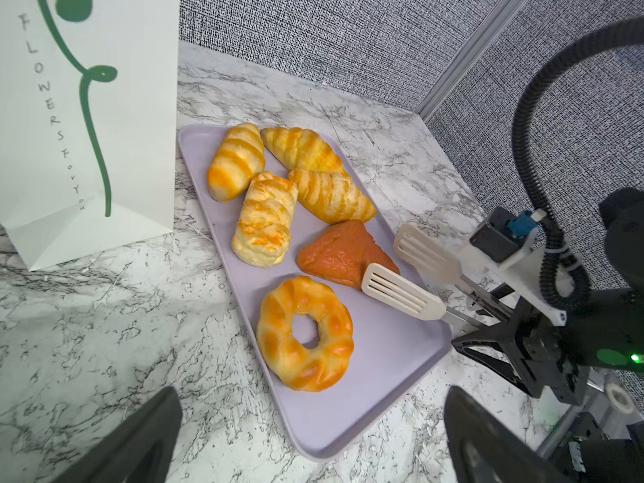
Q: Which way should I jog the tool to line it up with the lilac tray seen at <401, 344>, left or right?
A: right
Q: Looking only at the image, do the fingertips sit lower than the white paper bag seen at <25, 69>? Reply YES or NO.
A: YES
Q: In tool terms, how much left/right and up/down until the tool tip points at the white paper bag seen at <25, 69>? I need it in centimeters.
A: 13.4 left / 10.1 up
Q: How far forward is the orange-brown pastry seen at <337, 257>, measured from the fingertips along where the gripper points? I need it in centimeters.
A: 21.4
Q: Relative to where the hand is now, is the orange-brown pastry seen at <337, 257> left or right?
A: right
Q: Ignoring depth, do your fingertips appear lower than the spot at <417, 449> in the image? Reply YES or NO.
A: NO
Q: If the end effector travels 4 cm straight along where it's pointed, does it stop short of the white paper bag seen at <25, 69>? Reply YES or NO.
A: YES
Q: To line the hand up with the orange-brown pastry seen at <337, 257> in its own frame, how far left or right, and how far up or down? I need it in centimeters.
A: 3.5 right / 6.3 down
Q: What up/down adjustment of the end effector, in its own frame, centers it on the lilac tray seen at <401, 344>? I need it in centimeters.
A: 16.5 down
